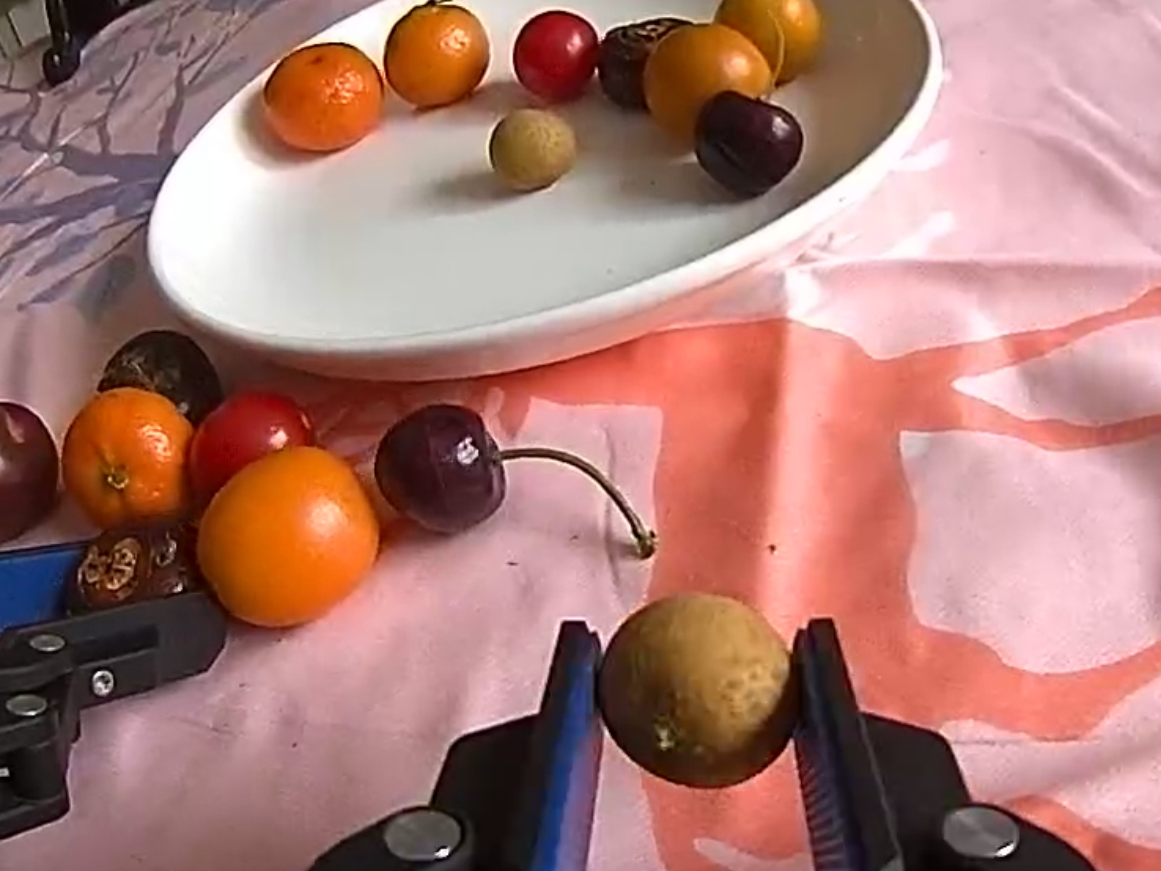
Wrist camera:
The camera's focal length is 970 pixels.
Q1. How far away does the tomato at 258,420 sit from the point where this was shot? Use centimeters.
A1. 21.2

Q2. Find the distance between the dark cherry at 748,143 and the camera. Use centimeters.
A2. 25.7

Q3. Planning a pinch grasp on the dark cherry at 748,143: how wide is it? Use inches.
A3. 1.2

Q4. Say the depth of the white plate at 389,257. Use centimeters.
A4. 27.9

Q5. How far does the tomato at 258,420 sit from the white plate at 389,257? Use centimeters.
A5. 8.3

